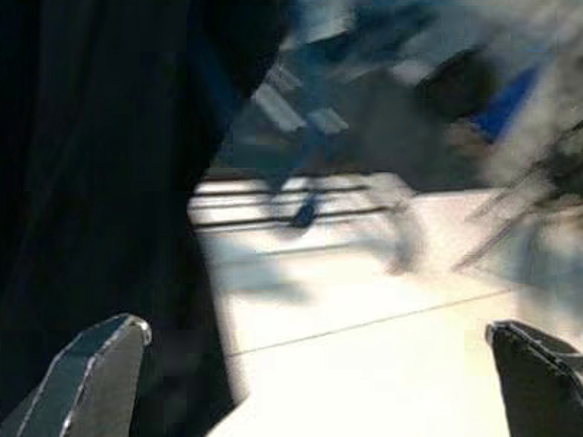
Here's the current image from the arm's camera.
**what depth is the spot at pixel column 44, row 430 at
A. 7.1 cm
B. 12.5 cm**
A

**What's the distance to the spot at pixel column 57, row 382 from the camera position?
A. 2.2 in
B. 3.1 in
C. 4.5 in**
B

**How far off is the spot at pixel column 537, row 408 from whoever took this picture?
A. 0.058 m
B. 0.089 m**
B

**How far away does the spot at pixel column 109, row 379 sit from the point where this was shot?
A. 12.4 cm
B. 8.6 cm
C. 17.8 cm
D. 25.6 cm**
B

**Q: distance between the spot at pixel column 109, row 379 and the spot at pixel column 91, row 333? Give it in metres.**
0.010 m

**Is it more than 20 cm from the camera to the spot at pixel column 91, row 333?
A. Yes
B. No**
B

